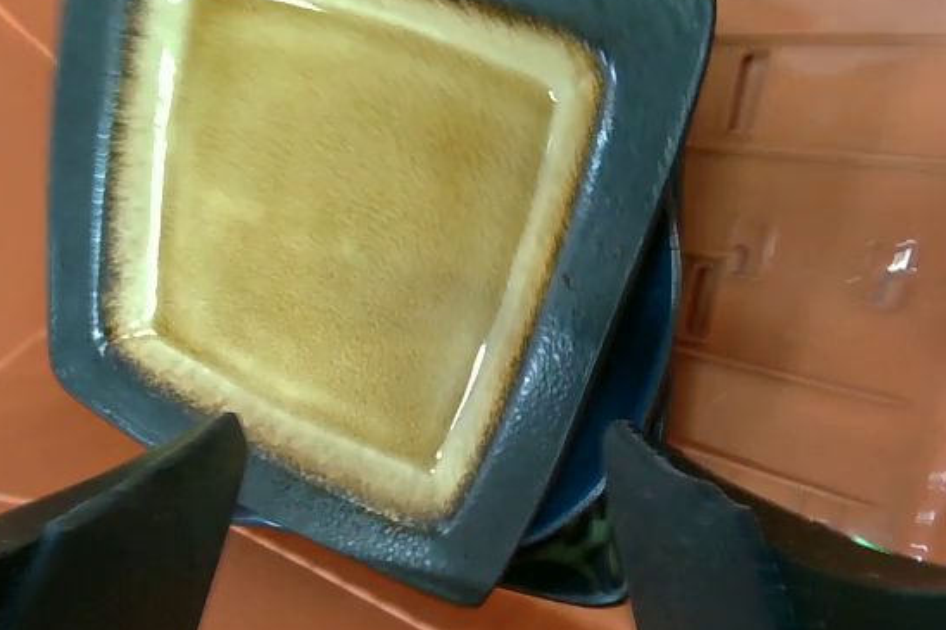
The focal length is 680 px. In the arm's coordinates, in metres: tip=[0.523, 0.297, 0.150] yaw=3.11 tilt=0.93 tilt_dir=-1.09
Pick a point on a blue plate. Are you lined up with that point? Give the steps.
Blue plate: at (653, 339)
Where the gripper would land if it went straight down: (524, 400)
Error right in the picture: about 0.032 m
Error up in the picture: about 0.019 m
Picture right, in the arm's axes = (cos(yaw), sin(yaw)) = (cos(3.11), sin(3.11)) = (-1.000, 0.032)
Picture up, in the arm's axes = (-sin(yaw), cos(yaw)) = (-0.032, -1.000)
Move = error right * picture right + error up * picture up = 0.032 * (-1.000, 0.032) + 0.019 * (-0.032, -1.000) = (-0.033, -0.018) m
New position = tip + move = (0.523, 0.297) + (-0.033, -0.018) = (0.490, 0.279) m
Length of the move = sqrt((-0.033)^2 + (-0.018)^2) = 0.038 m
Lined up (within 0.02 m)? 0.038 >= 0.02, so no
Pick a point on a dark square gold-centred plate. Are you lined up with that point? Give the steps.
Dark square gold-centred plate: at (351, 263)
Where the gripper would land if it went straight down: (524, 400)
Error right in the picture: about -0.062 m
Error up in the picture: about 0.039 m
Picture right, in the arm's axes = (cos(yaw), sin(yaw)) = (cos(3.11), sin(3.11)) = (-1.000, 0.032)
Picture up, in the arm's axes = (-sin(yaw), cos(yaw)) = (-0.032, -1.000)
Move = error right * picture right + error up * picture up = -0.062 * (-1.000, 0.032) + 0.039 * (-0.032, -1.000) = (0.061, -0.041) m
New position = tip + move = (0.523, 0.297) + (0.061, -0.041) = (0.584, 0.256) m
Length of the move = sqrt(0.061^2 + (-0.041)^2) = 0.073 m
Lined up (within 0.02 m)? 0.073 >= 0.02, so no
